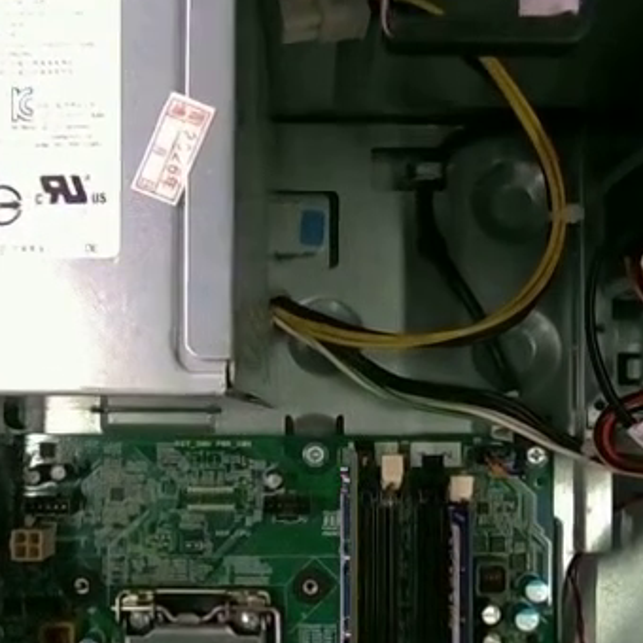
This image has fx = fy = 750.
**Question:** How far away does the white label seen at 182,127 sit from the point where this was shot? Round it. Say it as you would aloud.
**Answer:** eleven centimetres

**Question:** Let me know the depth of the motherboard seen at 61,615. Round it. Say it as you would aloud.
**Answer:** twenty-four centimetres

